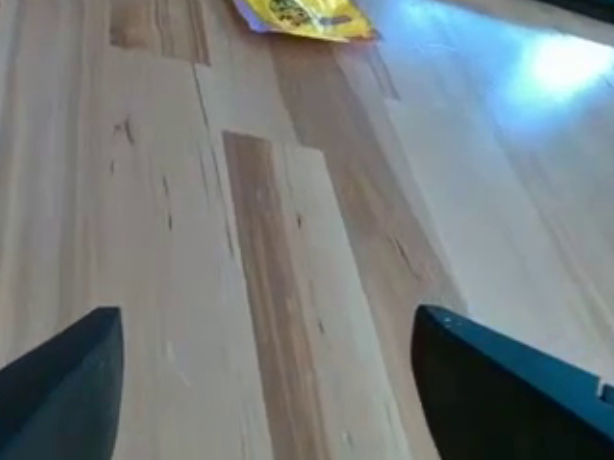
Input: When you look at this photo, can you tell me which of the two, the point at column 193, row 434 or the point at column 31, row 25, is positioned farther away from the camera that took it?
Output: point at column 31, row 25
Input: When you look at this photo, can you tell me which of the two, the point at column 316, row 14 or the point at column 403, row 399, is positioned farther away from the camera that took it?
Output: point at column 316, row 14
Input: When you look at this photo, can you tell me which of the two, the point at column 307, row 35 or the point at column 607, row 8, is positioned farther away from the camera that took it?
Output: point at column 607, row 8
